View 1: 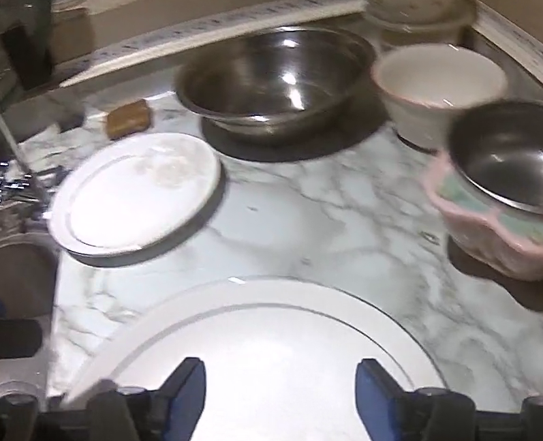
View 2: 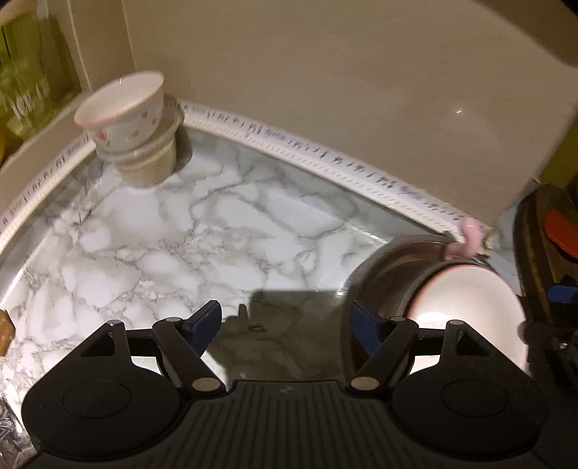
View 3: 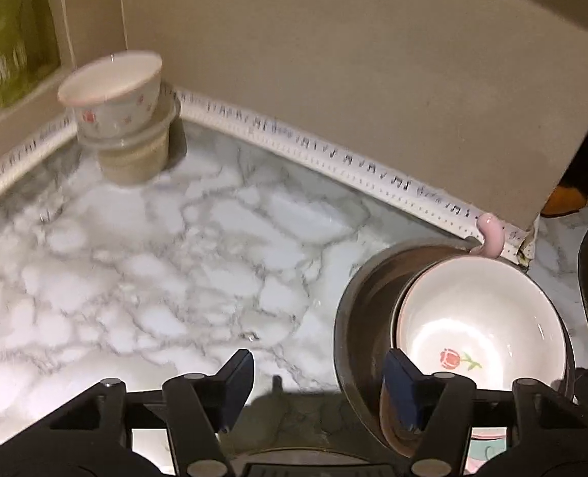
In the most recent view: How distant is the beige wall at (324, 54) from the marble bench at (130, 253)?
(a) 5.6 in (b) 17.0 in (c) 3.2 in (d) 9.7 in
d
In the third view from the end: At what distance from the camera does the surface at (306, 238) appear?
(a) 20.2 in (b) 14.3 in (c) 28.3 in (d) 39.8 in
b
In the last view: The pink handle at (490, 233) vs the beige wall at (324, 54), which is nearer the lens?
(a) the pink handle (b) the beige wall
a
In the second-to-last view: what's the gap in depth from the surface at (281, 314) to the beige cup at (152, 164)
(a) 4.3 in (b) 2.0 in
b
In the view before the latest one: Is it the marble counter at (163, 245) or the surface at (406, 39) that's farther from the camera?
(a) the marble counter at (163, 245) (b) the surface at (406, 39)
a
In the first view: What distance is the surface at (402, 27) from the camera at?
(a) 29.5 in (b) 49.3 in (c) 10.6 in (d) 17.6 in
d
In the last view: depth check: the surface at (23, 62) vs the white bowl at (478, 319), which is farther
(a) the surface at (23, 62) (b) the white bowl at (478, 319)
a
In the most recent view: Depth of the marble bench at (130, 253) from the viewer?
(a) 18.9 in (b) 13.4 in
b
